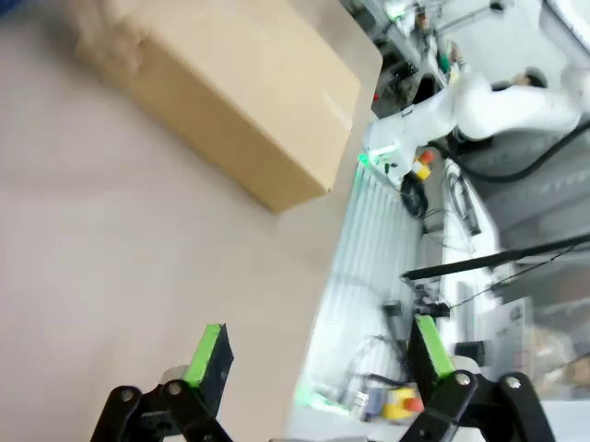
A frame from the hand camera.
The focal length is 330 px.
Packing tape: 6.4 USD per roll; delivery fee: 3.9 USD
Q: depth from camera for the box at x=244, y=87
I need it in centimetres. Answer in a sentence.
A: The box at x=244, y=87 sits about 32.8 centimeters away.
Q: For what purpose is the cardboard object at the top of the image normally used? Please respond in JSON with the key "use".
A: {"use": "storing or shipping items"}
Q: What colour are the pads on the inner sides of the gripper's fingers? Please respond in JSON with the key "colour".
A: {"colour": "green"}
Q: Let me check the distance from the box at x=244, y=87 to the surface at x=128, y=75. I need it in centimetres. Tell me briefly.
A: 13.8 centimeters or so.
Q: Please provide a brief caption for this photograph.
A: Gripper view of a tabletop and workshop
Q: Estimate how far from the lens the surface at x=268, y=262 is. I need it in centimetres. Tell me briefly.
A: Somewhere near 44.3 centimeters.
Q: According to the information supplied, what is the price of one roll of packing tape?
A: 6.4 USD
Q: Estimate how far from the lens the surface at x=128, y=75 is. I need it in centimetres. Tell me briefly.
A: Estimated at 31.1 centimeters.
